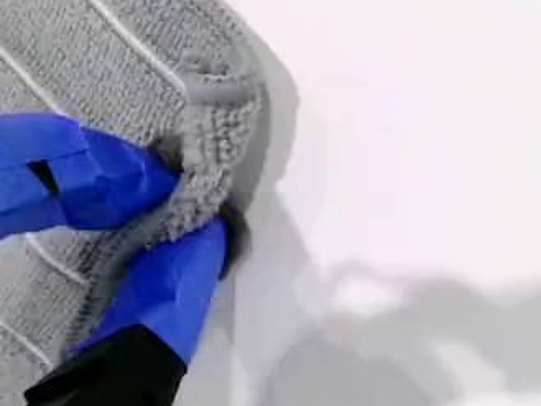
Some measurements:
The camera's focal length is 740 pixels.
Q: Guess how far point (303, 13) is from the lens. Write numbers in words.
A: Six inches.
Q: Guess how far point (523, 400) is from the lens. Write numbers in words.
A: Five inches.
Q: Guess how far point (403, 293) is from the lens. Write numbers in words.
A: Six inches.
